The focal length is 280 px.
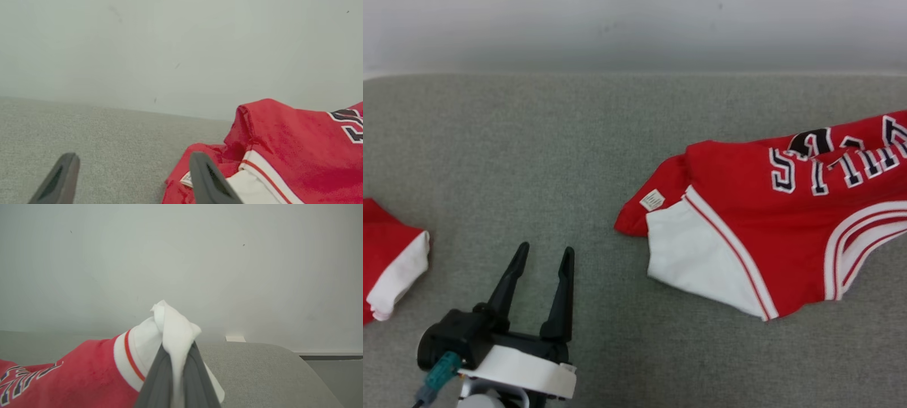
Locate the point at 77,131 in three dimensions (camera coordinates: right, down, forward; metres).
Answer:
(-0.105, 0.030, 0.271)

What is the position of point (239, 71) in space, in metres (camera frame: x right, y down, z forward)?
(0.133, -0.071, 0.701)

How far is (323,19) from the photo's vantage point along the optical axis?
71.6 cm

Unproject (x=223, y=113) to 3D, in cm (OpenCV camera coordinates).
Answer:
(10.3, 3.1, 74.1)

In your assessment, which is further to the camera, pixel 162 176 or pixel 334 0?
pixel 334 0

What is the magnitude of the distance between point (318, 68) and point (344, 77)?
0.107m

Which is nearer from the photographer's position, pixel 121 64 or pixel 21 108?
pixel 21 108

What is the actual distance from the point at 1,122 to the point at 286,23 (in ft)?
2.061

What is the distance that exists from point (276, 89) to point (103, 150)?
0.611 metres

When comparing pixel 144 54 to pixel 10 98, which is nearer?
pixel 10 98

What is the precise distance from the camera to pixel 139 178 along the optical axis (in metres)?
0.229

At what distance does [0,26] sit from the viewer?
0.457 metres

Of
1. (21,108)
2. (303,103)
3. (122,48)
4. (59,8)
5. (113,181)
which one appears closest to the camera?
(113,181)

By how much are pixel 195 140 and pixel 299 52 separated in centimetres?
51.7

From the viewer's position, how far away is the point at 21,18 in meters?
0.466

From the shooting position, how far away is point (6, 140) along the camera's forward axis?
0.728 feet

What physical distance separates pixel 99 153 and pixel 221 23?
465 millimetres

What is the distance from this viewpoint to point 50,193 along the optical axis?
0.077m

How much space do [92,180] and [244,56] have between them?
1.800 feet

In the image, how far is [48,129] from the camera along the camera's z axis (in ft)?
0.846

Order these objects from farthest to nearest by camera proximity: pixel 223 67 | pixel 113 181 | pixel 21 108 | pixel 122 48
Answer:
pixel 223 67, pixel 122 48, pixel 21 108, pixel 113 181

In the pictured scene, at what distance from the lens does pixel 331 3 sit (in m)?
0.703

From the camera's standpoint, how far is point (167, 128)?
33.0cm
